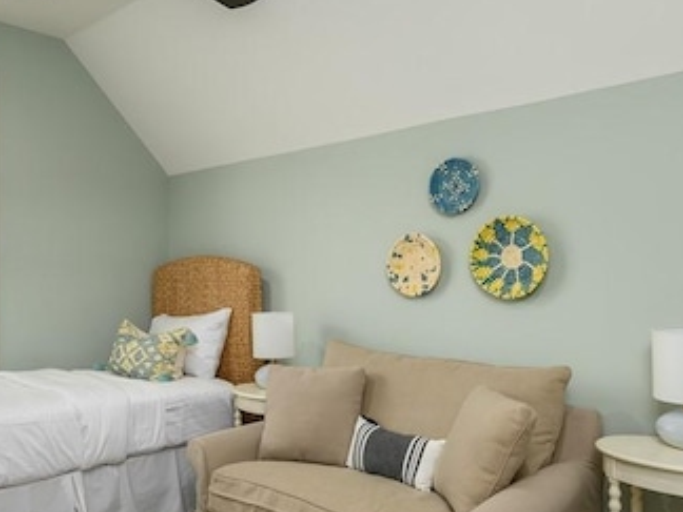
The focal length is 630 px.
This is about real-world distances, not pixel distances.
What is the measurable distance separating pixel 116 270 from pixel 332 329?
171 centimetres

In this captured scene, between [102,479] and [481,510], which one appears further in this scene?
[102,479]

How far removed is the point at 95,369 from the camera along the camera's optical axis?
387cm

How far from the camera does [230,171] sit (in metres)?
4.24

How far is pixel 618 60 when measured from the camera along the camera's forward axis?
8.49 ft

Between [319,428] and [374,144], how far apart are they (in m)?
1.57

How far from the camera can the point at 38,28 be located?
3915mm

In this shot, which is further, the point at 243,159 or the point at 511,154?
the point at 243,159

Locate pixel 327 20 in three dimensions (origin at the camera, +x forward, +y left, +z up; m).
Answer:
(3.06, 0.07, 1.12)

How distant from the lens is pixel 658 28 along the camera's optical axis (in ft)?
7.98

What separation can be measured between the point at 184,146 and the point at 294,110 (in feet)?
3.64

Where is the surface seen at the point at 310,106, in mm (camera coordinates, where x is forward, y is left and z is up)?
(3536, 179, 825)

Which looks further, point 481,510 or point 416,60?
point 416,60

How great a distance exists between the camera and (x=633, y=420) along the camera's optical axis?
8.41ft

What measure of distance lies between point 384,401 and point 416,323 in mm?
572

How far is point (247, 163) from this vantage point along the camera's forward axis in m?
4.13

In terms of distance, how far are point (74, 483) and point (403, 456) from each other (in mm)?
1589

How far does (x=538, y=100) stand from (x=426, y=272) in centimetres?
94

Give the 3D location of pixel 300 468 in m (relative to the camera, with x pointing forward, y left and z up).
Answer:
(2.57, 0.18, -0.89)

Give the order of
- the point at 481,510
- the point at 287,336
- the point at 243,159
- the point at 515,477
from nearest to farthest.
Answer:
1. the point at 481,510
2. the point at 515,477
3. the point at 287,336
4. the point at 243,159

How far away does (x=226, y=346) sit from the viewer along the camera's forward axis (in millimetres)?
3918

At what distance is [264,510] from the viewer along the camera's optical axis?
7.76ft

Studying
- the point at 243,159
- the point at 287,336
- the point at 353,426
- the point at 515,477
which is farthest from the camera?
the point at 243,159
